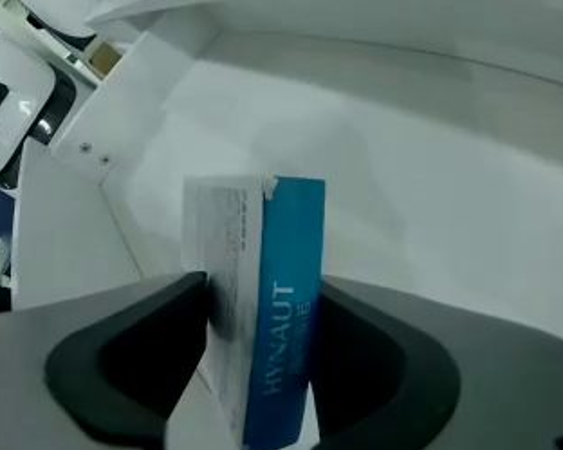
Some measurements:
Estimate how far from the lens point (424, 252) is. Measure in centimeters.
14.9 centimetres
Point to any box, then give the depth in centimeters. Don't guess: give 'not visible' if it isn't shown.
(287, 315), 8.7 centimetres
